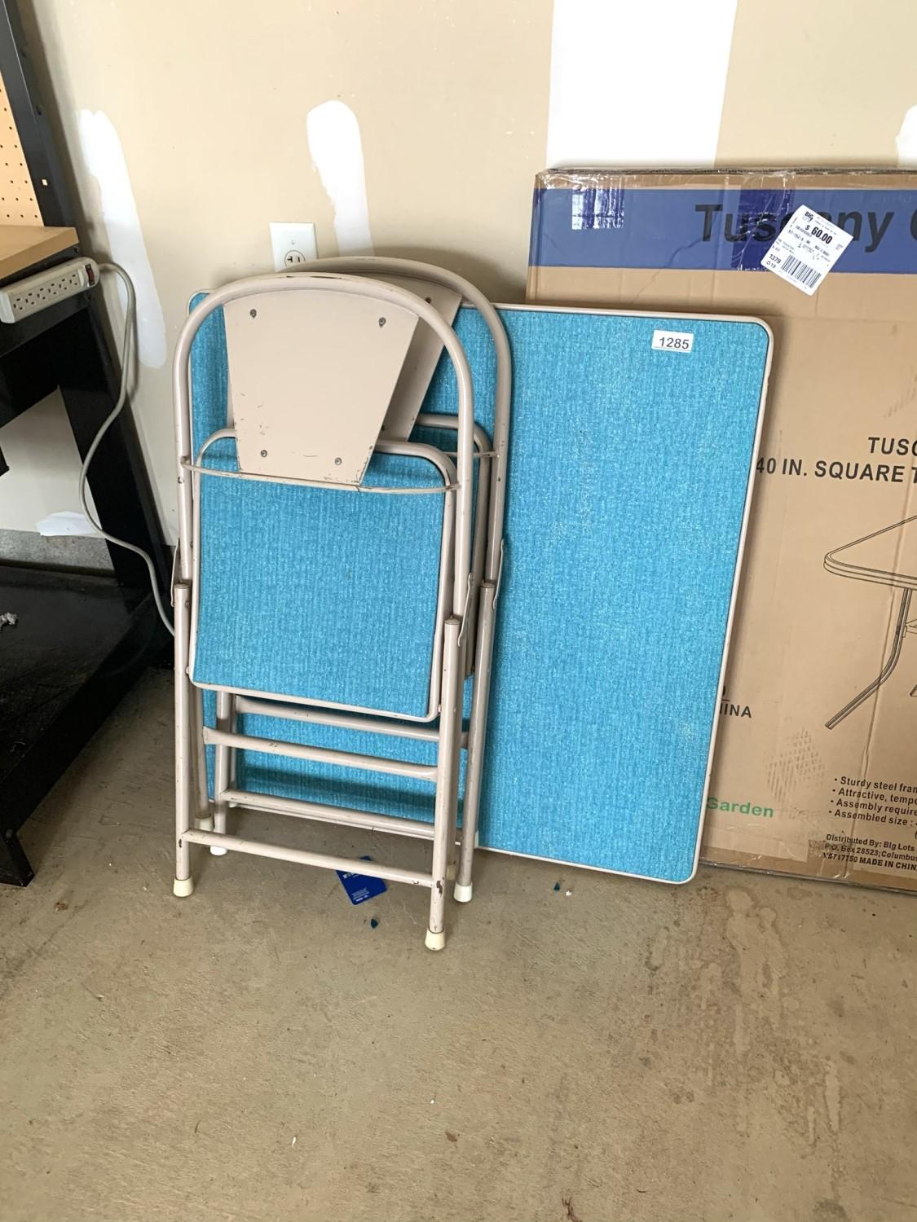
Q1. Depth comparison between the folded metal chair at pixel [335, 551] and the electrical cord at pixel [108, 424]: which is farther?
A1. The electrical cord

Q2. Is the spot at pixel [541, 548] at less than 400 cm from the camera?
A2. Yep

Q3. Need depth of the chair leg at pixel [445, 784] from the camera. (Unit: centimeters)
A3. 175.2 cm

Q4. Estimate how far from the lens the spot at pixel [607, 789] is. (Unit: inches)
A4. 73.3 in

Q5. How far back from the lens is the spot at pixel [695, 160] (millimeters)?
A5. 1656 mm

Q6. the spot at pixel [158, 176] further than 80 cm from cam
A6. Yep

